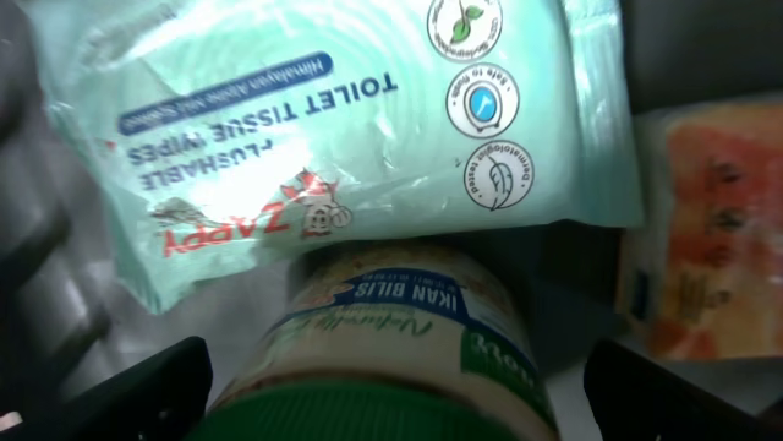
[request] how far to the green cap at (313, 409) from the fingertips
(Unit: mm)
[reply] 44 mm
